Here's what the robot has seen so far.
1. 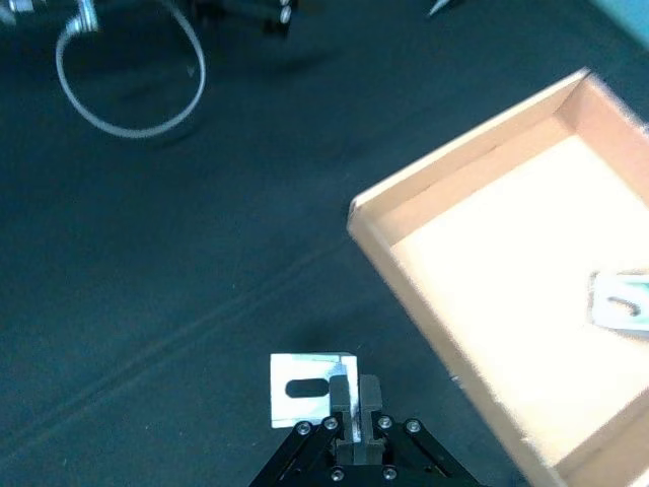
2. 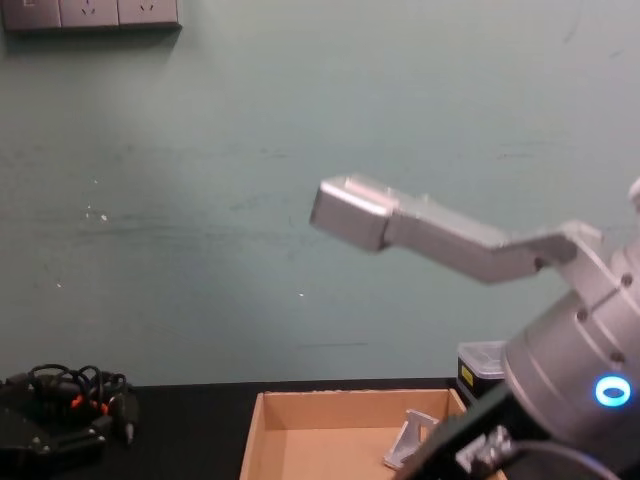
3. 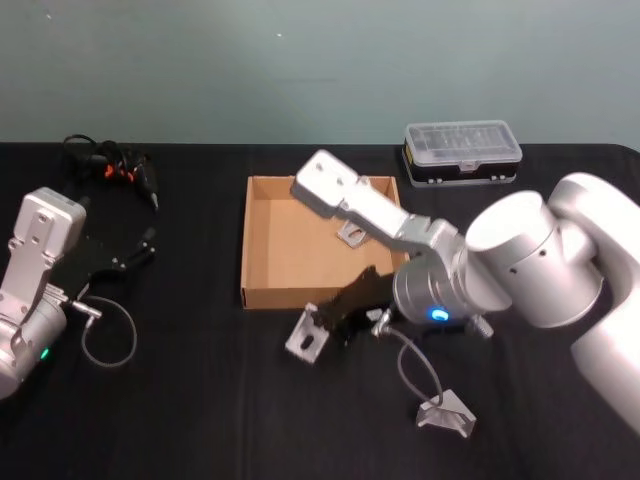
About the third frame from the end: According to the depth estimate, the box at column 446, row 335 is 8.4 inches from the camera.
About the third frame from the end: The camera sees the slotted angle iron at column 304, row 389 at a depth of 6.5 inches.
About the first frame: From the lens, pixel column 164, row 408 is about 8.9 inches away.
